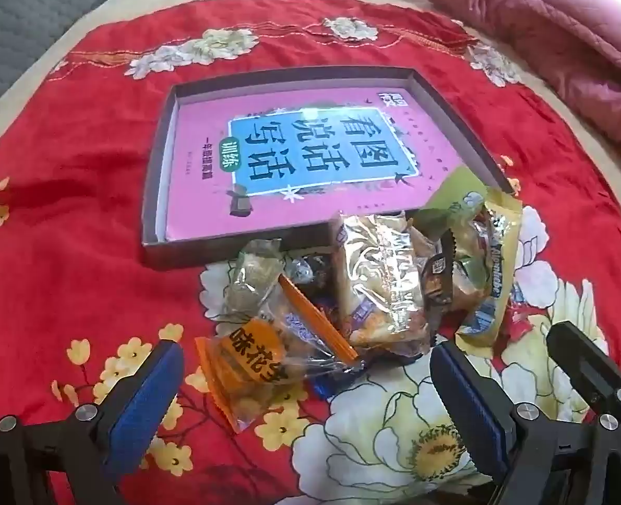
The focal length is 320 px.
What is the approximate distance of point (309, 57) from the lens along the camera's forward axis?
1.269ft

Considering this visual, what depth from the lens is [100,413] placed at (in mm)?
67

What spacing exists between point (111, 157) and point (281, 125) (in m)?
0.176

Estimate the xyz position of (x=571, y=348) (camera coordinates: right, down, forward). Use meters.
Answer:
(0.112, 0.041, 0.100)

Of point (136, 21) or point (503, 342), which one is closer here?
point (503, 342)

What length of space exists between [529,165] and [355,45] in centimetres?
31.0

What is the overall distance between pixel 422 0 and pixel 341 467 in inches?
41.03

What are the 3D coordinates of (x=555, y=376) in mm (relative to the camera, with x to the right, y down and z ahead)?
(192, 97, 185)

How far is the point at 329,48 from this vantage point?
0.406 meters

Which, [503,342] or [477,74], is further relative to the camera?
[477,74]

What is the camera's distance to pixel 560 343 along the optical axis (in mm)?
107

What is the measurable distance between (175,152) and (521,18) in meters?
0.801

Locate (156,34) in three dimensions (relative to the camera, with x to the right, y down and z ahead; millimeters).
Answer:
(-278, -395, 436)

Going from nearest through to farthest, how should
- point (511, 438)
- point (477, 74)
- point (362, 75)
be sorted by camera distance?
point (511, 438), point (362, 75), point (477, 74)

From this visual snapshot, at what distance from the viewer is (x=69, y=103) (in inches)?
12.82

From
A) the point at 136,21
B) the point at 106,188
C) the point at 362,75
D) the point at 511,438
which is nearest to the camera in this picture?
the point at 511,438

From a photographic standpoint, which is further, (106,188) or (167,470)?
(106,188)

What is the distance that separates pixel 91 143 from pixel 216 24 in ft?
1.125

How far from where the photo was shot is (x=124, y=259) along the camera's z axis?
210mm

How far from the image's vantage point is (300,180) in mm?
271

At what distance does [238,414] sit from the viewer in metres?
0.164

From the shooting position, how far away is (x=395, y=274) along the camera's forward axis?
0.177 metres

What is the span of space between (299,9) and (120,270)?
573 millimetres
